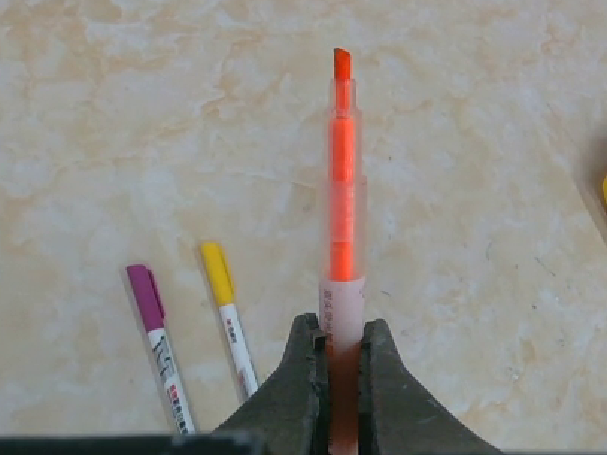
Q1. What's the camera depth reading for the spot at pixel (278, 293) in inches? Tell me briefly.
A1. 15.4 in.

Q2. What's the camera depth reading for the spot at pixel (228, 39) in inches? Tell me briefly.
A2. 17.7 in.

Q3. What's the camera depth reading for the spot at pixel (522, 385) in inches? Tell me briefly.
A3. 16.7 in.

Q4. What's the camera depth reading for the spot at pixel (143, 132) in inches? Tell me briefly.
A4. 15.8 in.

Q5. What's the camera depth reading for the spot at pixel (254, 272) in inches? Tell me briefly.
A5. 15.4 in.

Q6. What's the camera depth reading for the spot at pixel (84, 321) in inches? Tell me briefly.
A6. 13.7 in.

